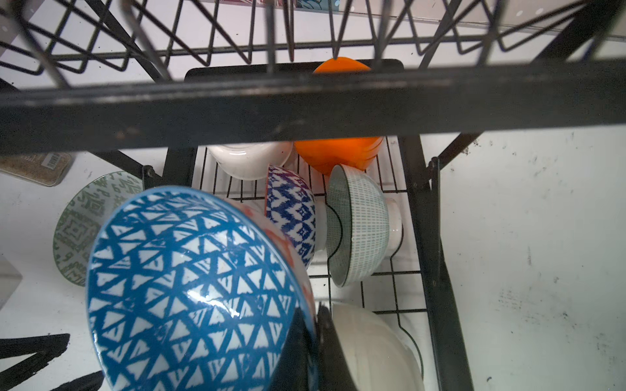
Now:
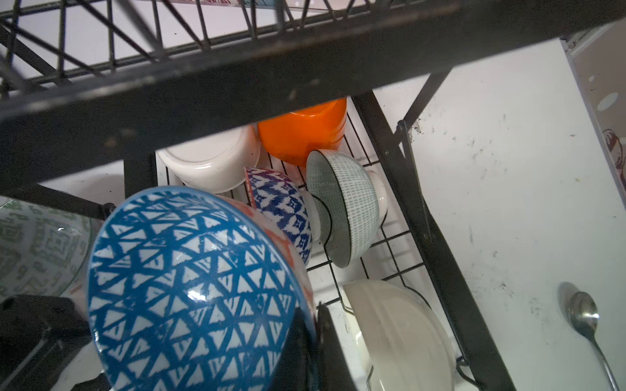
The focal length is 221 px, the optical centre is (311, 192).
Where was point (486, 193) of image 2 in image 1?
[548, 214]
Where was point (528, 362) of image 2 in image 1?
out of view
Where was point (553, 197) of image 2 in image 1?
out of view
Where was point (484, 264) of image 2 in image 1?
[543, 289]
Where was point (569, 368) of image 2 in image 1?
out of view
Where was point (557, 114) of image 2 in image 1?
out of view
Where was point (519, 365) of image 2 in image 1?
out of view
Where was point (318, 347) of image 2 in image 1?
on the gripper
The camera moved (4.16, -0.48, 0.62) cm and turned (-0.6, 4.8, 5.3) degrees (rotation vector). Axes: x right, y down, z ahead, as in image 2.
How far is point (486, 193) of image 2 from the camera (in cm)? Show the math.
In image 1: (548, 214)
Lens distortion: small
Without the rotation = (548, 214) rotated by (0.6, -4.8, -5.3) degrees = (512, 191)
Shift in x = 512 − 486 = 26 px
Pixels from centre = 512 − 311 = 201 px
Depth = (focal length × move right − pixels from centre × move ahead) / shift = (221 × 4.16 − 201 × 0.62) / 26 = (919.36 − 124.62) / 26 = 794.74 / 26 = 30.6 cm
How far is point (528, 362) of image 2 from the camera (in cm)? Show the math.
In image 1: out of view, so can't triangulate
Estimated depth ≈ 24.1 cm
